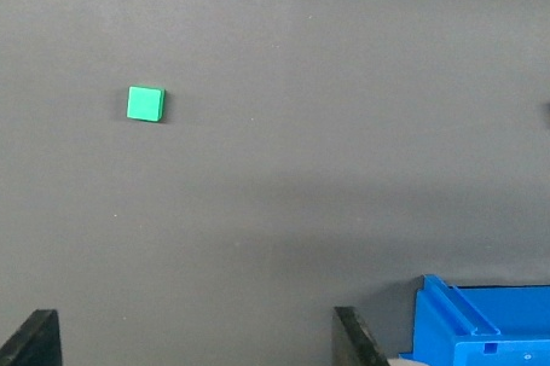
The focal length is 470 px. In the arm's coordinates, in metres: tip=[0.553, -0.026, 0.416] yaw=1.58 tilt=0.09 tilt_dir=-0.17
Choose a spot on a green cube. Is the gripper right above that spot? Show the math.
Green cube: at (146, 102)
Where the gripper would land: (224, 152)
Offset right in the image: about -0.086 m
Offset up in the image: about 0.064 m
Image right, in the arm's axes = (cos(yaw), sin(yaw)) = (cos(1.58), sin(1.58)) = (-0.009, 1.000)
Image up, in the arm's axes = (-sin(yaw), cos(yaw)) = (-1.000, -0.009)
Move = offset right * image right + offset up * image up = -0.086 * (-0.009, 1.000) + 0.064 * (-1.000, -0.009) = (-0.063, -0.087) m
Target = tip + move = (0.553, -0.026) + (-0.063, -0.087) = (0.490, -0.113) m
Length of the move = sqrt((-0.063)^2 + (-0.087)^2) = 0.107 m
Lined up (within 0.02 m)? 0.107 >= 0.02, so no
